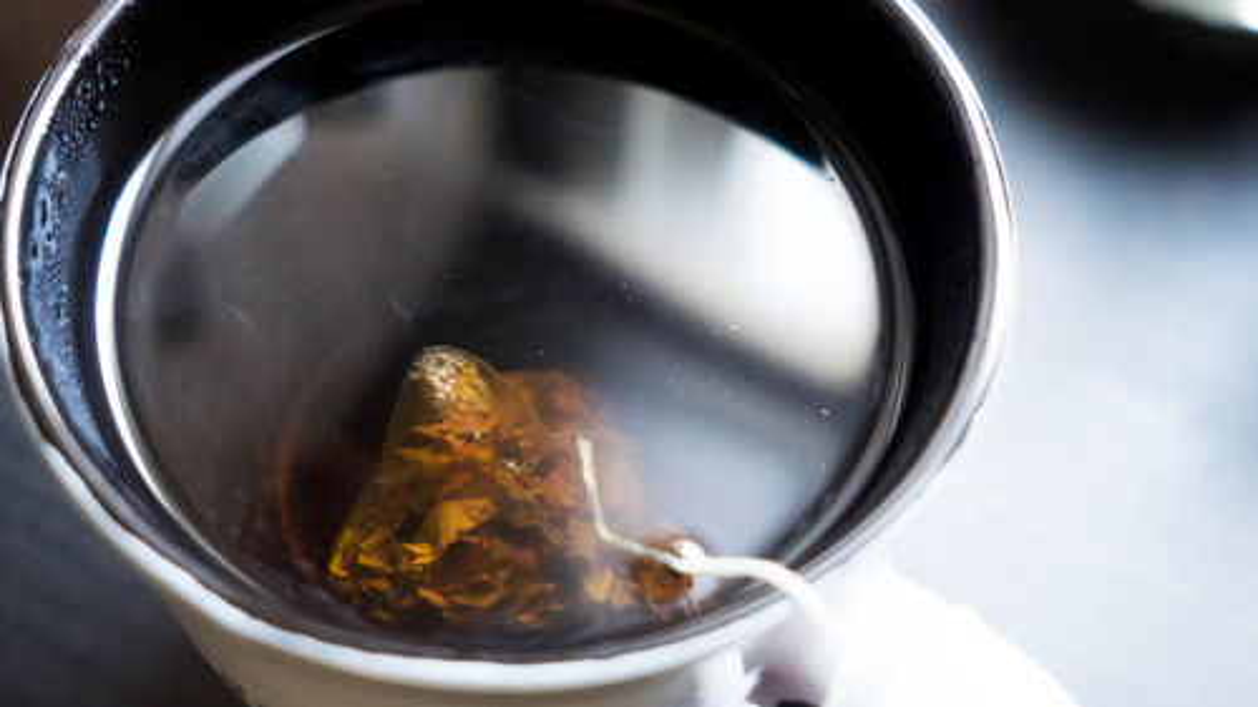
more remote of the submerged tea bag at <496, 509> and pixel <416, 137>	Pixel <416, 137>.
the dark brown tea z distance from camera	7.6 inches.
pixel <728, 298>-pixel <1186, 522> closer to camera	Pixel <728, 298>.
